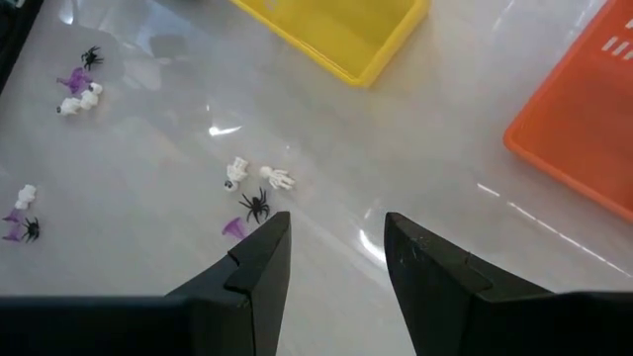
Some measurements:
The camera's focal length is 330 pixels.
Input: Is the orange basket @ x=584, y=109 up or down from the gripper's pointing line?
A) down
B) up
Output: B
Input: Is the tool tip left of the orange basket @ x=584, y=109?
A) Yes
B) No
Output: A
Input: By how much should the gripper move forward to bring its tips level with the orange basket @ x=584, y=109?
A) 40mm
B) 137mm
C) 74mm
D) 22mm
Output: B
